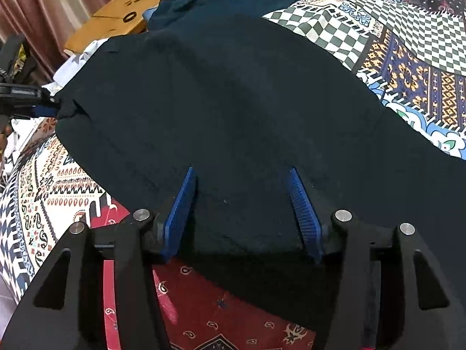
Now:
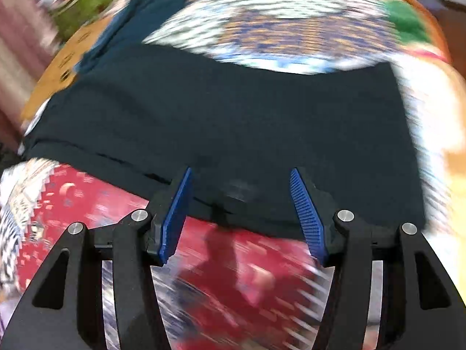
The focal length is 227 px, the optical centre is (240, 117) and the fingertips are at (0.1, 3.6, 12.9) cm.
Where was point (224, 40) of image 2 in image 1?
[369, 64]
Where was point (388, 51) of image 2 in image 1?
out of view
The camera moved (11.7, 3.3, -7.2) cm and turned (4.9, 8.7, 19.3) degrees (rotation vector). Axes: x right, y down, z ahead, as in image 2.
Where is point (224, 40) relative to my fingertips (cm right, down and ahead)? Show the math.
Match in image 1: (369, 64)
Lens distortion: too large to triangulate
Depth by eye ≈ 33.5 cm
Right of the camera ≈ -2.5 cm
Down from the camera ≈ -11.8 cm
From the fingertips = (right, down, depth) − fingertips = (-2.5, -11.8, 33.5) − (0.1, 3.6, 12.9) = (-2.6, -15.4, 20.6) cm
Between the fingers? no
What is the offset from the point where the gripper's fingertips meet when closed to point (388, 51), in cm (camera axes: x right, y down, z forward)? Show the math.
Match in image 1: out of view, so can't triangulate
Depth by eye ≈ 22.7 cm
Right of the camera ≈ 18.3 cm
Down from the camera ≈ -8.1 cm
From the fingertips = (right, down, depth) − fingertips = (18.3, -8.1, 22.7) − (0.1, 3.6, 12.9) = (18.2, -11.7, 9.8) cm
Between the fingers? no
